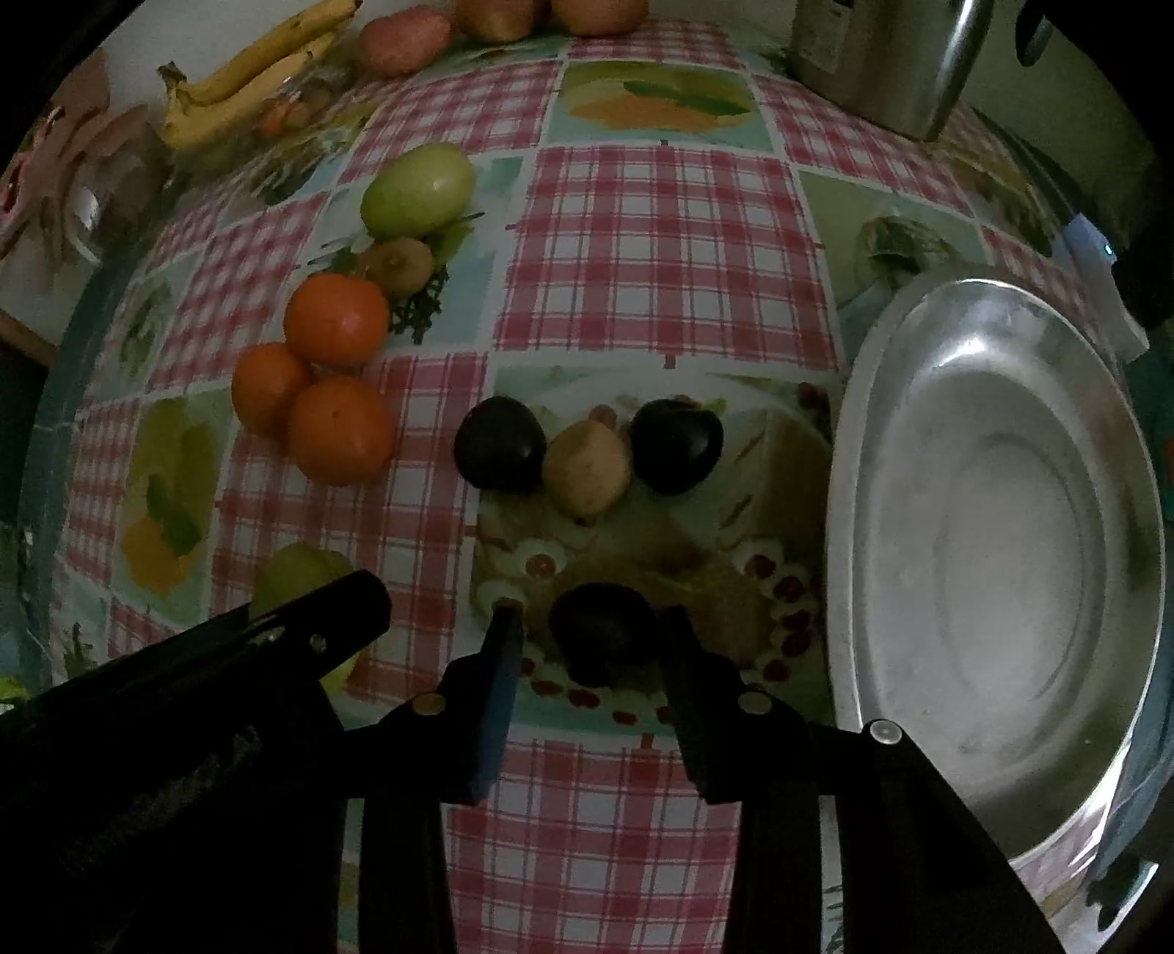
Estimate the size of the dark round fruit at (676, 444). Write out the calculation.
Physical span ≈ 2.6 cm
Endpoints: (676, 399), (676, 494)
Apparent span = 494 - 399 = 95 px
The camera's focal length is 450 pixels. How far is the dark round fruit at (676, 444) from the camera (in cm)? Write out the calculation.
Depth = focal length × physical span / apparent span = 450 × 2.6 / 95 = 12.3 cm
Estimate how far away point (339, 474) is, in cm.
12.5
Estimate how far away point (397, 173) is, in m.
0.132
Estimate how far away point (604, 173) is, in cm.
16.1
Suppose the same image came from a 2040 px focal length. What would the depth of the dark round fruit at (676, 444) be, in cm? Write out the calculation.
Depth = focal length × physical span / apparent span = 2040 × 2.6 / 95 = 55.8 cm
